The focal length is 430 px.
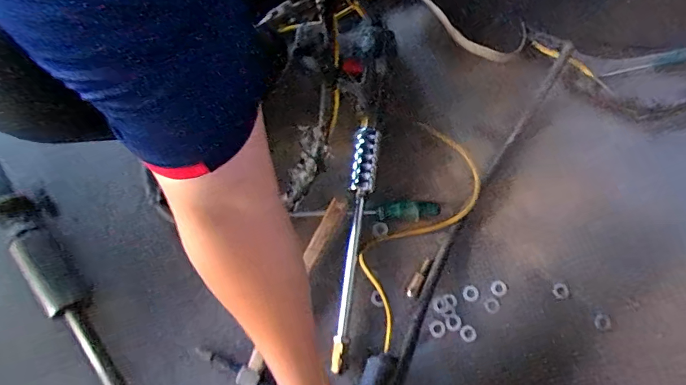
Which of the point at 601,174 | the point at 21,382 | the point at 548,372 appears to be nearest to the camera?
the point at 21,382

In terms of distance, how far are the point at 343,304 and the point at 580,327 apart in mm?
360

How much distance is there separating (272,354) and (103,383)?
28.8 centimetres

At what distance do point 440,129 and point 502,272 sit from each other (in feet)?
0.816

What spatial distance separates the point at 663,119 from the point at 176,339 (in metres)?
0.892

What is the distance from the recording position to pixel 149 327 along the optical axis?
669 mm

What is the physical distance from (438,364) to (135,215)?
0.562 metres

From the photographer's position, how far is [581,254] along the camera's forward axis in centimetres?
67.4

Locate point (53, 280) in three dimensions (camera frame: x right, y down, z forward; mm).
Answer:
(-402, 123, 590)

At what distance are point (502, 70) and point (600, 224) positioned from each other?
0.304 m

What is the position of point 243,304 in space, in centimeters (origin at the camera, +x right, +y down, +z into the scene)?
(-9.8, 11.1, 42.2)

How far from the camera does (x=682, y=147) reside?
0.718 metres

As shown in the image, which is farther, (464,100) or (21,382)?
(464,100)

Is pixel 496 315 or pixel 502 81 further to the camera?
pixel 502 81

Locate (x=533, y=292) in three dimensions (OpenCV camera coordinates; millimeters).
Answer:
(293, 153, 654)

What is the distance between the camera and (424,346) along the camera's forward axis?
2.037 feet

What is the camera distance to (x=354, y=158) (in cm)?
67.7

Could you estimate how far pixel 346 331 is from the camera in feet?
1.984

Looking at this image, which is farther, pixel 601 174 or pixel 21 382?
pixel 601 174

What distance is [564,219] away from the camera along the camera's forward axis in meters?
0.689

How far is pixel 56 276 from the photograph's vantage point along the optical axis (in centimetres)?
59.9

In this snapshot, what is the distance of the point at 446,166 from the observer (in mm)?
693

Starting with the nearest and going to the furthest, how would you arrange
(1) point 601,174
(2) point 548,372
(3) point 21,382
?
(3) point 21,382 → (2) point 548,372 → (1) point 601,174
